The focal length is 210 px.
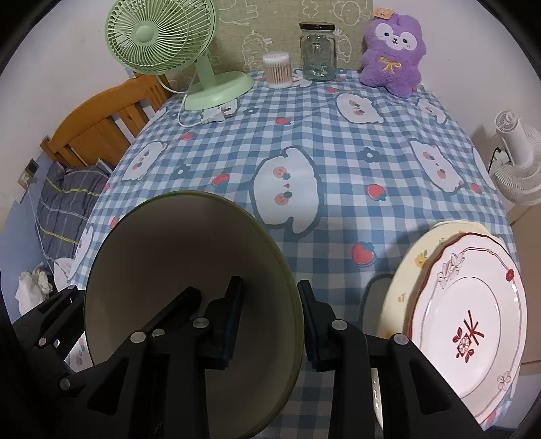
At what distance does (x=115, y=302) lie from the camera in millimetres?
105

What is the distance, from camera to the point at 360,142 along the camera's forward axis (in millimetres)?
250

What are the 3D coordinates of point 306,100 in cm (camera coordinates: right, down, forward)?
(6.6, -23.5, 31.5)

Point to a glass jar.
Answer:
(318,51)

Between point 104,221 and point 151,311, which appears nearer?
point 151,311

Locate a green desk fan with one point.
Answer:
(162, 37)

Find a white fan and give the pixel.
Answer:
(517,159)

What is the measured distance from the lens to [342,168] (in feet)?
0.758

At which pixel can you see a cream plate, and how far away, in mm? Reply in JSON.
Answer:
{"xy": [409, 257], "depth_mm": 127}

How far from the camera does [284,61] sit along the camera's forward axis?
11.74 inches

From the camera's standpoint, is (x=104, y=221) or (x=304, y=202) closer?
(x=304, y=202)

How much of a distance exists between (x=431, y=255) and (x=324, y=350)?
4.77 inches

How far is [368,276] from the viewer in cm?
17.0

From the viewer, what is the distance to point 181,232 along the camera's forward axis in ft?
0.386

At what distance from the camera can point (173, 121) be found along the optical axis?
1.171 ft

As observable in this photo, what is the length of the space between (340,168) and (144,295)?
238 mm

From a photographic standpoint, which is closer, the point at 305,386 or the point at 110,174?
the point at 305,386

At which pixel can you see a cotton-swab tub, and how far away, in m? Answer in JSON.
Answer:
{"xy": [277, 69], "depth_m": 0.313}

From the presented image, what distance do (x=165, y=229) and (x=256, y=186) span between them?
138 millimetres

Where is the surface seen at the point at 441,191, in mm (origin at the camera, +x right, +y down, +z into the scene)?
(221, -52, 195)

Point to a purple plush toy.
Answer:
(394, 51)

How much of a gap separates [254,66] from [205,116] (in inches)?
9.19

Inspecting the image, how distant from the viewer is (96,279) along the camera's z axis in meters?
0.096
